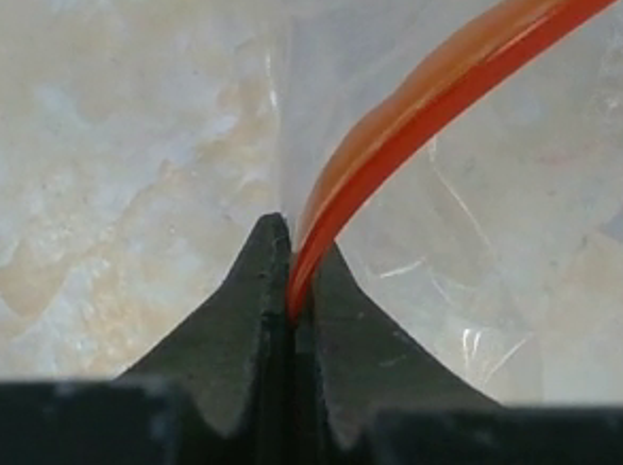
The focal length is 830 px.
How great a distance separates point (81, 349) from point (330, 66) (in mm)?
159

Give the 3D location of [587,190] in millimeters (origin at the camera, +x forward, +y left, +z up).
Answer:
(323, -106, 17)

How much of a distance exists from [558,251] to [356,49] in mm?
111

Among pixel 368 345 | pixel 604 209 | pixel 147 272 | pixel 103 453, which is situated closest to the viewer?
pixel 103 453

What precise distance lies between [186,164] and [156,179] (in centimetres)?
1.4

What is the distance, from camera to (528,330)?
338 mm

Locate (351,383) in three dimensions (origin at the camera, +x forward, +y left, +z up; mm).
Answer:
(82, -4, -14)

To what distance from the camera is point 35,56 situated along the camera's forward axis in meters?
0.327

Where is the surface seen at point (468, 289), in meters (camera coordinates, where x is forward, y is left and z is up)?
(0.336, -0.062, -0.022)

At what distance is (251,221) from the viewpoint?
1.104ft

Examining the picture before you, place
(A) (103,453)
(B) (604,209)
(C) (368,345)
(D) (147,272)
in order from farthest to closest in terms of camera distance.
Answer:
(D) (147,272) → (B) (604,209) → (C) (368,345) → (A) (103,453)

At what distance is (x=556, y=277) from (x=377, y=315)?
0.807ft

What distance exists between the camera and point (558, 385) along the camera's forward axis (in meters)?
0.343

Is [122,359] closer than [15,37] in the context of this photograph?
No

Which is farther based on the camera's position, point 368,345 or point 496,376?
point 496,376

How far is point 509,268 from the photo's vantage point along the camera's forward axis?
13.09 inches

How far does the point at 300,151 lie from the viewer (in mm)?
329

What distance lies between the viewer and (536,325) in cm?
33.7

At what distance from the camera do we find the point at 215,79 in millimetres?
324

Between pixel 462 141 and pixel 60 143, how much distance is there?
0.530 feet

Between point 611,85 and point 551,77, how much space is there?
2.2 cm

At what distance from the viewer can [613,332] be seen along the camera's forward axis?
33.5 cm

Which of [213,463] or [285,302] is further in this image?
[285,302]
